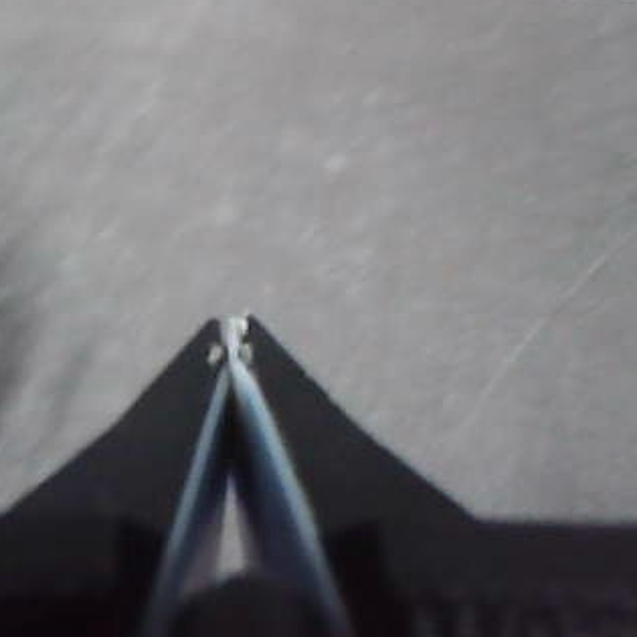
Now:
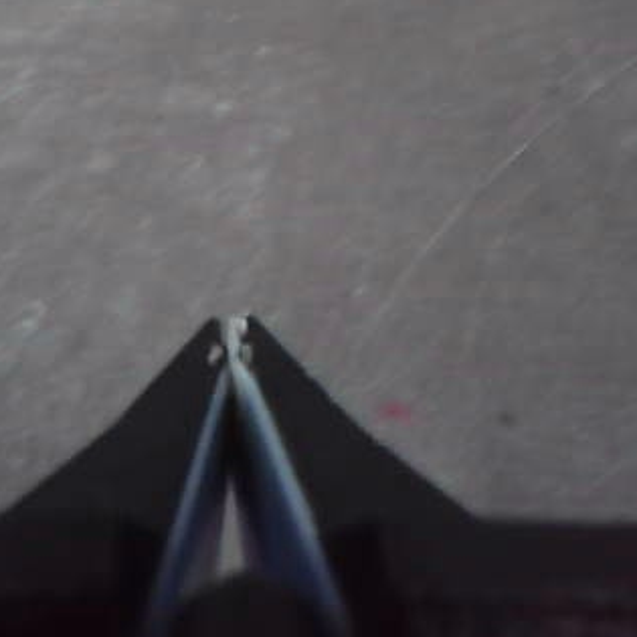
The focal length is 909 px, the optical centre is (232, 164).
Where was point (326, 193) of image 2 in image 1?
[425, 284]
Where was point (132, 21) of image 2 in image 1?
[248, 35]
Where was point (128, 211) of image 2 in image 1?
[252, 274]
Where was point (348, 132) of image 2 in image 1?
[447, 215]
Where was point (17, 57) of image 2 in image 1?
[143, 66]
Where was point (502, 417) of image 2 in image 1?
hidden
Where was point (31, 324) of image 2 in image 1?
hidden
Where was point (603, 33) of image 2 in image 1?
out of view
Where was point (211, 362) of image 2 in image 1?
on the gripper
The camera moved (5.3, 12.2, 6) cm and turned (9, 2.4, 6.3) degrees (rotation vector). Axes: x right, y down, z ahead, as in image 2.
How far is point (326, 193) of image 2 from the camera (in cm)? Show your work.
Match in image 1: (425, 284)
Lens distortion: small
Corrected for the turn = (425, 284) rotated by (-9, -2.4, -6.3) degrees = (411, 411)
Disparity in y = 411 − 193 = 218 px
Pixels from centre = 411 − 164 = 247 px
Depth = (focal length × move down − pixels from centre × move ahead) / disparity = (909 × 12.2 − 247 × 6) / 218 = (11089.8 − 1482) / 218 = 9607.8 / 218 = 44.1 cm
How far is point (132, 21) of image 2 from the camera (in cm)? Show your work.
Match in image 1: (248, 35)
Lens distortion: small
Corrected for the turn = (248, 35) rotated by (-9, -2.4, -6.3) degrees = (204, 179)
Disparity in y = 179 − 21 = 158 px
Pixels from centre = 179 − 164 = 15 px
Depth = (focal length × move down − pixels from centre × move ahead) / disparity = (909 × 12.2 − 15 × 6) / 158 = (11089.8 − 90) / 158 = 10999.8 / 158 = 69.6 cm
